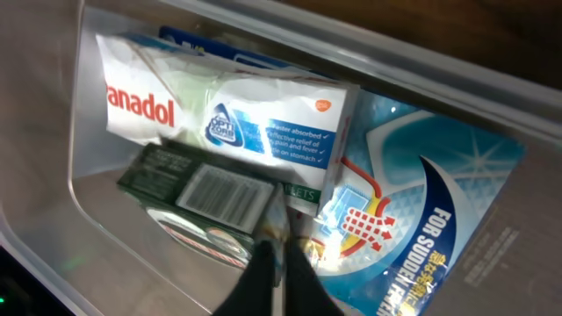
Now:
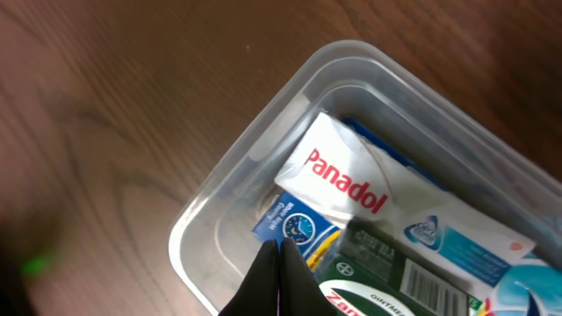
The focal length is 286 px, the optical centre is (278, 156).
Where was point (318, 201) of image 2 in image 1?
[135, 135]
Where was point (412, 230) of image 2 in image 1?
[210, 130]
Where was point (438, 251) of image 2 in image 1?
[244, 145]
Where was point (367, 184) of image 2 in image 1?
[152, 96]
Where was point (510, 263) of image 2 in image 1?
[332, 130]
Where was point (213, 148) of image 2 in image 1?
hidden
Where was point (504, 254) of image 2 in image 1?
[315, 120]
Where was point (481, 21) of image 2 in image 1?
out of view
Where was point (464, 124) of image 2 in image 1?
out of view
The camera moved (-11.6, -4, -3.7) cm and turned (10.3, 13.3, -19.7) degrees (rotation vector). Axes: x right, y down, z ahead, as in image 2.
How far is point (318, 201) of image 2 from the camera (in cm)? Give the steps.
Match in image 1: (135, 135)
Lens distortion: small
Without the rotation = (135, 135) rotated by (-10.3, -13.3, 19.7) degrees = (53, 120)
Shift in x = 53 − 318 = -265 px
Pixels from centre = 53 − 278 = -225 px
Depth = (focal length × move right − pixels from centre × move ahead) / shift = (286 × (-11.6) − (-225) × (-3.7)) / (-265) = (-3317.6 − 832.5) / (-265) = -4150.1 / (-265) = 15.7 cm
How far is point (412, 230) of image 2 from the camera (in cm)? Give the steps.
Match in image 1: (210, 130)
Lens distortion: small
Without the rotation = (210, 130) rotated by (-10.3, -13.3, 19.7) degrees = (142, 146)
Shift in x = 142 − 412 = -270 px
Pixels from centre = 142 − 278 = -136 px
Depth = (focal length × move right − pixels from centre × move ahead) / shift = (286 × (-11.6) − (-136) × (-3.7)) / (-270) = (-3317.6 − 503.2) / (-270) = -3820.8 / (-270) = 14.2 cm
